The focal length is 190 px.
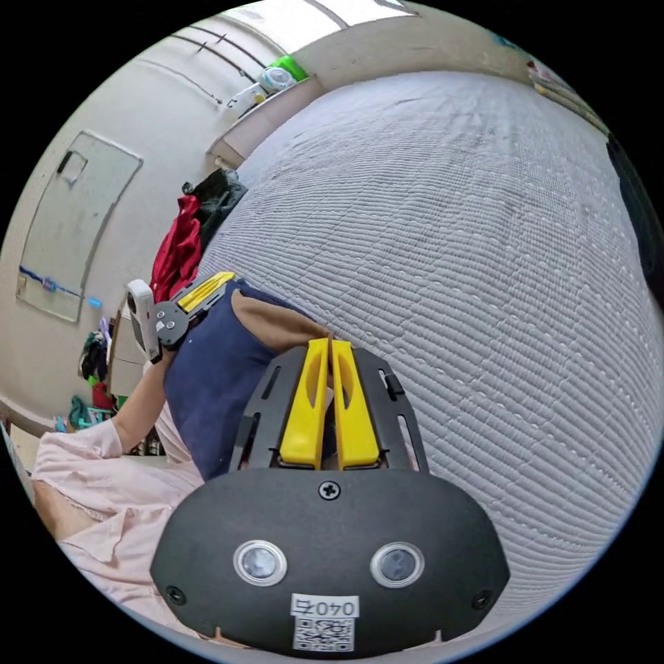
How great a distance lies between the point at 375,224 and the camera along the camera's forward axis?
19.7 centimetres

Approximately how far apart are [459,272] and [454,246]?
0.029m

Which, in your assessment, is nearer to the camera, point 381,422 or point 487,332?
point 381,422

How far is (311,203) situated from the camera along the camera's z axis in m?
0.272

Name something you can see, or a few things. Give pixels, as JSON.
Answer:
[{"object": "dark blue long sleeve", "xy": [214, 373]}]

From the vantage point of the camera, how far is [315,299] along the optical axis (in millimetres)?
208

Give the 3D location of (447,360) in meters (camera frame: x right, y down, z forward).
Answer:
(0.086, 0.015, 0.128)

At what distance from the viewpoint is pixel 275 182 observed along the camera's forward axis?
39.5cm

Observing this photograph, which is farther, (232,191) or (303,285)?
(232,191)

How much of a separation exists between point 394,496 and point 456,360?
0.378 feet

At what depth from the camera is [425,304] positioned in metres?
0.148

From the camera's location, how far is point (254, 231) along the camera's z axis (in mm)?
347

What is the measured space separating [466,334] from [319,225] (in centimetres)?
22.8

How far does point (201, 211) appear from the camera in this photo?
484 mm

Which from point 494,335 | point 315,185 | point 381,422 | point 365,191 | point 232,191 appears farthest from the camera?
point 232,191

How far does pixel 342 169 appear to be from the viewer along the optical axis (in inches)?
10.55

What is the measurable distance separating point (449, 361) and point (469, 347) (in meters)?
0.019

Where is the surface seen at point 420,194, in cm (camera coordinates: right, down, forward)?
(10.6, -17.2, 17.8)
